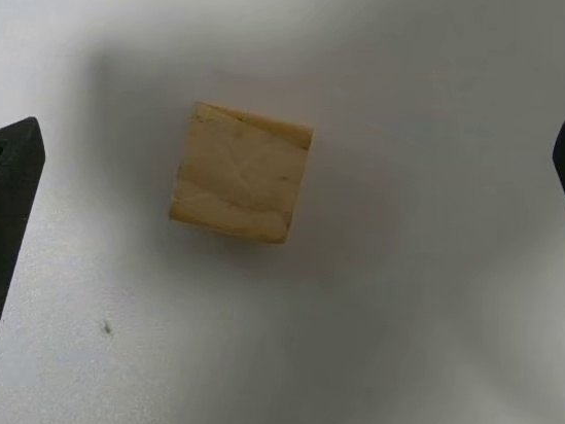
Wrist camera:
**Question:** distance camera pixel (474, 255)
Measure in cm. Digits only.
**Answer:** 16.8

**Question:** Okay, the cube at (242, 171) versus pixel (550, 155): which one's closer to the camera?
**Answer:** cube at (242, 171)

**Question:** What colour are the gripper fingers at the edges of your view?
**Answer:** Black

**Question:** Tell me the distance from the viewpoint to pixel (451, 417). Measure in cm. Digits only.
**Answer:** 17.1

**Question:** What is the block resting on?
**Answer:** A pale, plain surface

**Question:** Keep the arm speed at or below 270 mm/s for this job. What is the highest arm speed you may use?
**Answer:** 270 mm/s

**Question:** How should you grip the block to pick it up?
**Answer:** Squeeze gently on two opposite sides

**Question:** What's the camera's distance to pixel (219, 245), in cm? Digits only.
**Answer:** 16.5

